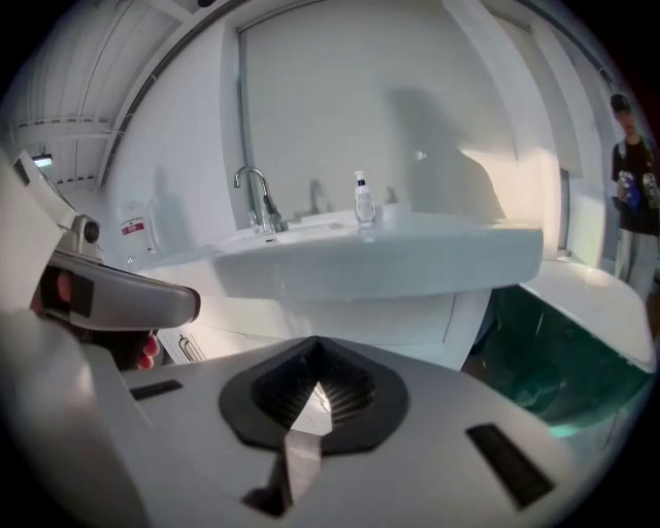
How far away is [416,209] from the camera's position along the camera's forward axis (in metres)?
0.628

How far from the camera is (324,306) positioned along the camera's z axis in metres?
0.175

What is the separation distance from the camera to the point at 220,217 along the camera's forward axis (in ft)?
2.236

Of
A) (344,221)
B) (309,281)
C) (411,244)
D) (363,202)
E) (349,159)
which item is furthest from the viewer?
(349,159)

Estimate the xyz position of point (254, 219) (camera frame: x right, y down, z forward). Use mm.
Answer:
(-286, -175, 575)

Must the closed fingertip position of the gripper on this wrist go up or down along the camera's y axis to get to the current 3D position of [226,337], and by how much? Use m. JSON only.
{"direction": "down", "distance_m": 0.090}

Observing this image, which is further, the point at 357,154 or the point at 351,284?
the point at 357,154

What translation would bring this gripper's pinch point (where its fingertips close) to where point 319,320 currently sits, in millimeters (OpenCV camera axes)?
(-2, 17, 77)

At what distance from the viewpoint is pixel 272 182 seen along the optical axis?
0.709 metres

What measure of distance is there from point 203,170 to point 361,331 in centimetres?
98.1

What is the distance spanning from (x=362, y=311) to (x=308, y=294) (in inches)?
2.88

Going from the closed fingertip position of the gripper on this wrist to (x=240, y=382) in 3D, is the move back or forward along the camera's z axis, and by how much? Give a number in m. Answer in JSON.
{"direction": "back", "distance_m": 0.059}

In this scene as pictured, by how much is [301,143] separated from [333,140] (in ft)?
0.497

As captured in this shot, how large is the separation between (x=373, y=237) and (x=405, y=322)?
0.378 ft

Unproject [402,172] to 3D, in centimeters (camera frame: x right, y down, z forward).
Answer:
(33.5, -39.8, 58.9)

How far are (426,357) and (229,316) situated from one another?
0.978ft

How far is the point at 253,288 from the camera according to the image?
14.1 centimetres

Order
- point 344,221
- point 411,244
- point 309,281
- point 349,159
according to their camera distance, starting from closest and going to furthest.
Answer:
1. point 411,244
2. point 309,281
3. point 344,221
4. point 349,159

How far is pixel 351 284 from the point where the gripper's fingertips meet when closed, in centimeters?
4.6

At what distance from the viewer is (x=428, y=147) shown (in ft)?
1.721

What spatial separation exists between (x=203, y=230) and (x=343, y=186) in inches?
30.95

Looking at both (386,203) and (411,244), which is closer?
(411,244)

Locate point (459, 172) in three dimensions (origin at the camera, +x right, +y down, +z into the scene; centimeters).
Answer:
(60.9, -41.5, 52.5)

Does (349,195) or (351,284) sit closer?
(351,284)

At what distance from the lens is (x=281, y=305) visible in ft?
0.622

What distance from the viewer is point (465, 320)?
13.6 cm

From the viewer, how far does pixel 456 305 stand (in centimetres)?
13.5
